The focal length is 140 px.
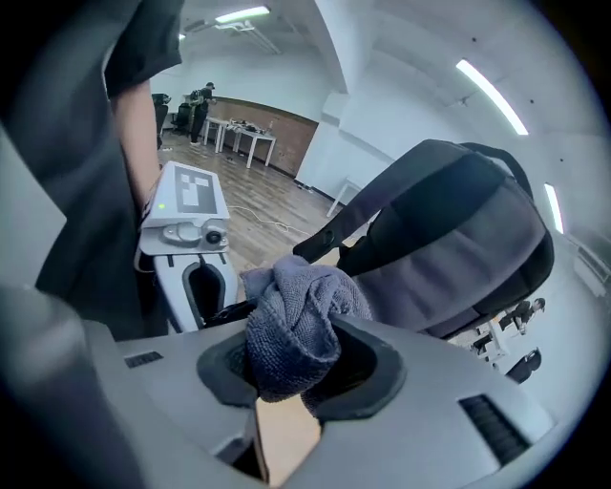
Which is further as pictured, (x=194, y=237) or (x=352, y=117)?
(x=352, y=117)

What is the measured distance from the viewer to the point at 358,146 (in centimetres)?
250.5

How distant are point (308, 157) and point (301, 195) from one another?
0.93m

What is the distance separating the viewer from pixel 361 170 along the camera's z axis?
2738mm

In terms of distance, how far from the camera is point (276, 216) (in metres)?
1.93

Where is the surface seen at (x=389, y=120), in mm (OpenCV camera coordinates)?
(1642, -2298, 2006)

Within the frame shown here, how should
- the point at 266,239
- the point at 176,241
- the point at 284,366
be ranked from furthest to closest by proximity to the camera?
the point at 266,239 → the point at 176,241 → the point at 284,366

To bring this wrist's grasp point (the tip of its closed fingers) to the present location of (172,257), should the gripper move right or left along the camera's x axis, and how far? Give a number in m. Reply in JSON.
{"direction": "left", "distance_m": 0.126}

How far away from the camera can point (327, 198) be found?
10.816 feet

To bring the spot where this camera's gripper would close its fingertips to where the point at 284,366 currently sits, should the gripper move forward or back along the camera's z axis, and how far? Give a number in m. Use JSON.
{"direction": "back", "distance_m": 0.044}

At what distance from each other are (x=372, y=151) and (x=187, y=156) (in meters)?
3.83

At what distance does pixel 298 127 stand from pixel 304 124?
0.484 ft

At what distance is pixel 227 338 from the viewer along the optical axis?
0.06 metres

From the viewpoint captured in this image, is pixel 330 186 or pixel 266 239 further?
pixel 330 186

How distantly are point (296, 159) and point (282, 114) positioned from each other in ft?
3.72

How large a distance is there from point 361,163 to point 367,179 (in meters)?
0.34

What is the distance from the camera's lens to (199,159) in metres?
2.37

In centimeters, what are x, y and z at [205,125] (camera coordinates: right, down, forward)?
(-268.1, -324.5, 290.8)

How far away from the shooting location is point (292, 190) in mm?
2815

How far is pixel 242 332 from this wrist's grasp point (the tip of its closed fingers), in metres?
0.05

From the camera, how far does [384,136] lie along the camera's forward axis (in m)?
2.20

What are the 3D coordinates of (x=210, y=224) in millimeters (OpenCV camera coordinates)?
(-103, -19, 146)

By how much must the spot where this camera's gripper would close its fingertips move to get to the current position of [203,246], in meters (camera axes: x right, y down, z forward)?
(-0.107, -0.048, 0.042)

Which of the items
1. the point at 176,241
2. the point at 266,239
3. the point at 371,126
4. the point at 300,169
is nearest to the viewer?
the point at 176,241

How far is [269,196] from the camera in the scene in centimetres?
228.1

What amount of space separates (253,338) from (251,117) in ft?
14.51

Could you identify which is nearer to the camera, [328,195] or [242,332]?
[242,332]
